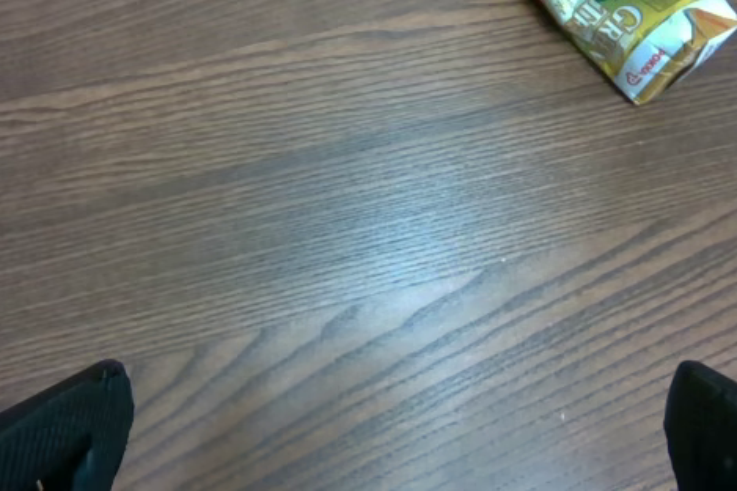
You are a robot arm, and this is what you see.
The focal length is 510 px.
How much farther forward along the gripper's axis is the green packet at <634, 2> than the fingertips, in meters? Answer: approx. 0.228 meters
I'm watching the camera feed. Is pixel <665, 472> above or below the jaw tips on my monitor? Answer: below
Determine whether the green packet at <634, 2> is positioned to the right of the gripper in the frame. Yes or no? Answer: yes
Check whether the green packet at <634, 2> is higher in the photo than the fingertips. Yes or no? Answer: yes
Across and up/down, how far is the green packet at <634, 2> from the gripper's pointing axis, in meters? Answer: right: 0.134 meters, then up: 0.052 meters
